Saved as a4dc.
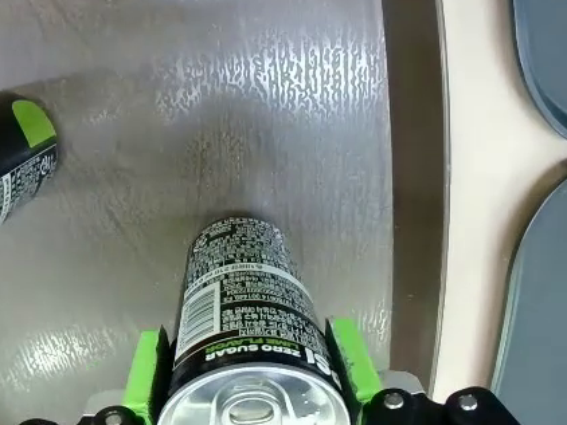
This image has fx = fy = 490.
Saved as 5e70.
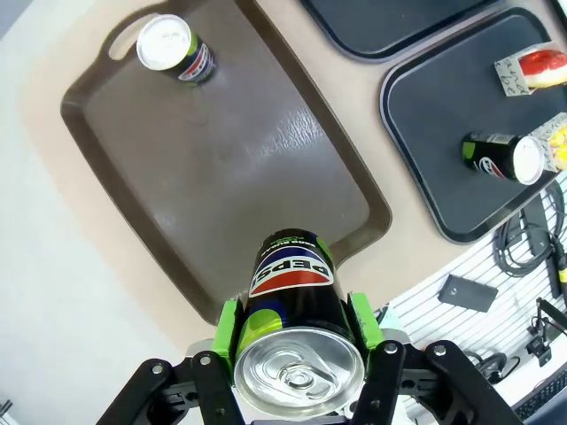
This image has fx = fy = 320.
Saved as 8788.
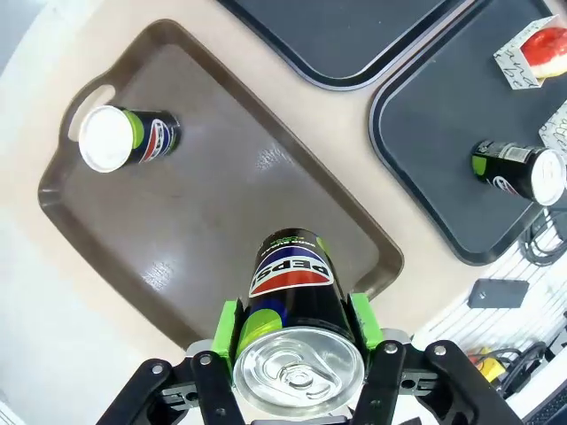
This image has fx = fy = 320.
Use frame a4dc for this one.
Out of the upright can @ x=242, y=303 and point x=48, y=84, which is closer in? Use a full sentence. Comparing the upright can @ x=242, y=303 and point x=48, y=84, the smaller distance from the camera belongs to the upright can @ x=242, y=303.
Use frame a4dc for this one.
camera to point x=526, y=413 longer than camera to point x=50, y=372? yes
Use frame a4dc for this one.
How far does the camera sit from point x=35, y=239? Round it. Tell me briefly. The z-distance from the camera to point x=35, y=239 is 0.22 m.
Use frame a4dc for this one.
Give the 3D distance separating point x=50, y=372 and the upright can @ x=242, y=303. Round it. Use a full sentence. The real-world distance between point x=50, y=372 and the upright can @ x=242, y=303 is approximately 0.18 m.
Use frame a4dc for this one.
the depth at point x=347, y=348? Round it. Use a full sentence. As far as I can tell, point x=347, y=348 is 0.13 m from the camera.
